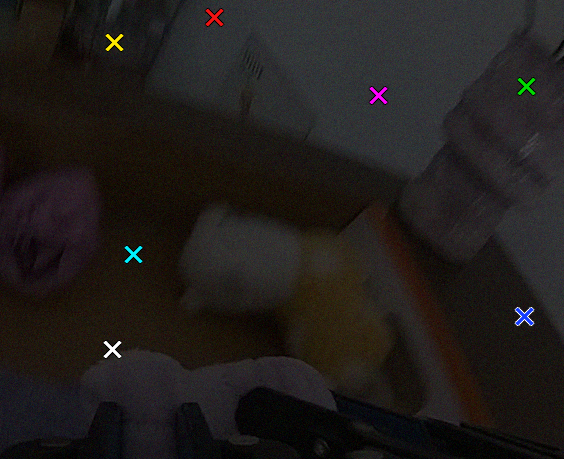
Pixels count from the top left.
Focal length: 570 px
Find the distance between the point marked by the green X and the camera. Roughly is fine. Its depth is about 49 centimetres.
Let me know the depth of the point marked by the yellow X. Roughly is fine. 185 centimetres, roughly.
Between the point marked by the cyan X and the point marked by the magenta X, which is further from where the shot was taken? The point marked by the magenta X is further.
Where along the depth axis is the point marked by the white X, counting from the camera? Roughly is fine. Approximately 26 centimetres.
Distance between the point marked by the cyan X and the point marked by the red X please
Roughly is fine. Best guess: 147 centimetres.
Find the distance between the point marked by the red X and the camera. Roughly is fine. It's roughly 163 centimetres from the lens.
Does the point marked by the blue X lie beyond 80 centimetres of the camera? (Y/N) N
